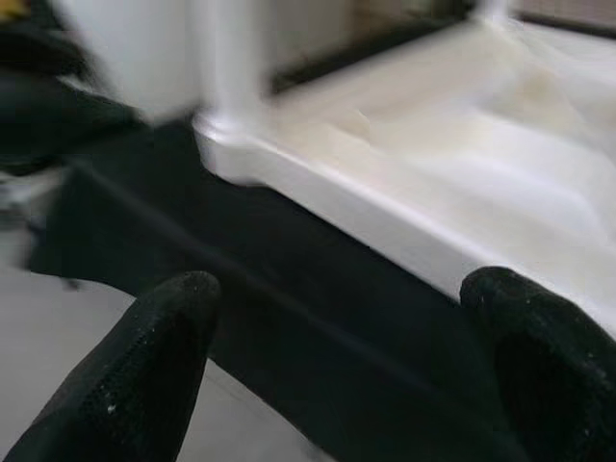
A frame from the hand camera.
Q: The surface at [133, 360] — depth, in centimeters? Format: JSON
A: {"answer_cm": 6.4}
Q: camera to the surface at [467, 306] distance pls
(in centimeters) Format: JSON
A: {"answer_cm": 9.8}
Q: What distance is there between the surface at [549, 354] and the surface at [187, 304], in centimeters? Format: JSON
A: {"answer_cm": 6.8}
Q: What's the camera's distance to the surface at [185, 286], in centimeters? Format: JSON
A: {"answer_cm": 8.7}
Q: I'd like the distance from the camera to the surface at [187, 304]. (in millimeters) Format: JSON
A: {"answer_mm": 80}
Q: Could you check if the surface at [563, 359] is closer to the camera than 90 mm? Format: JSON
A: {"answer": true}
